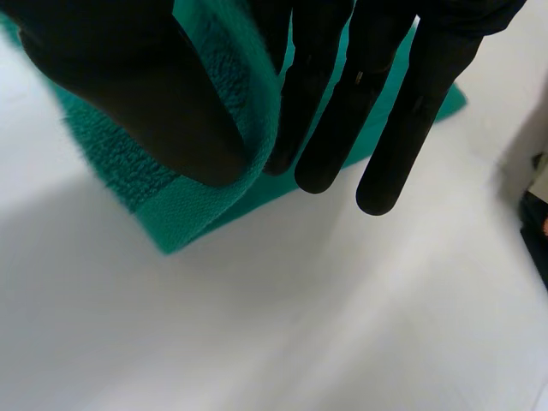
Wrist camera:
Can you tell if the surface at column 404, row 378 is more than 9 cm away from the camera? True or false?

true

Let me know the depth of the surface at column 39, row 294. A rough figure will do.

about 15 cm

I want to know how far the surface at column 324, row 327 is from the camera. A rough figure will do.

about 18 cm

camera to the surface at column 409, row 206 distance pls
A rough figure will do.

about 21 cm

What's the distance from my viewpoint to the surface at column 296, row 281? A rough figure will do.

about 18 cm

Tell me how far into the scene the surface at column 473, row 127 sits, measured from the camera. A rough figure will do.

about 25 cm

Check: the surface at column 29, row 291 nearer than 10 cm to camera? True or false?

false

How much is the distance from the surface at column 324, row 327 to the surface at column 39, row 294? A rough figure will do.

about 14 cm

